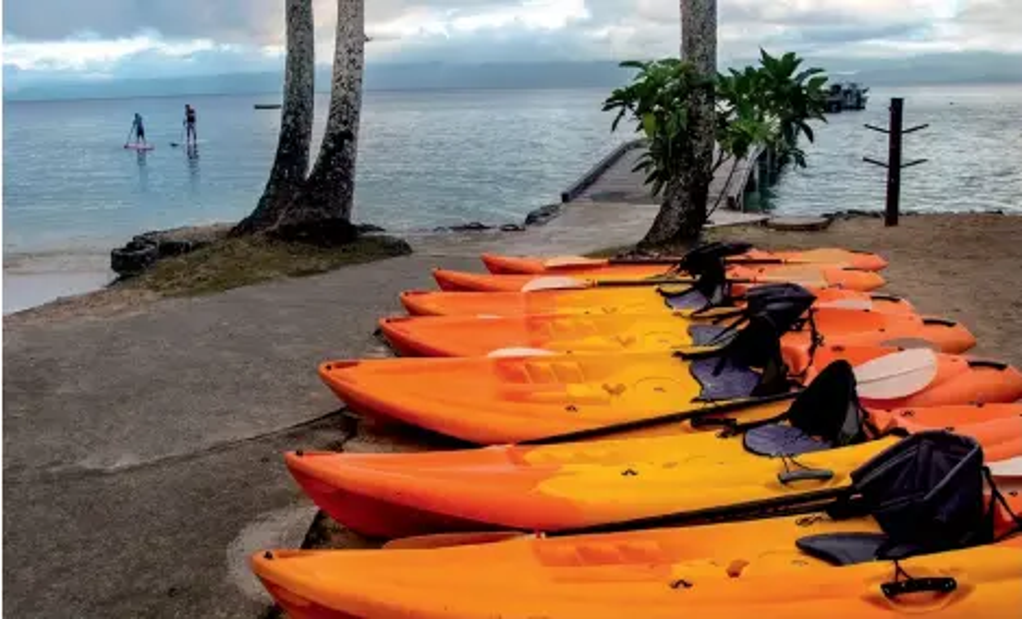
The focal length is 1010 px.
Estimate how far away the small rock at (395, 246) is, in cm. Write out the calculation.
Endpoints: (382, 247), (412, 247)
Physical size: about 32.6 cm
Size in the image = 412 - 382 = 30 px
Depth = focal length * physical size / size in the image = 1010 * 32.6 / 30 = 1097.5 cm
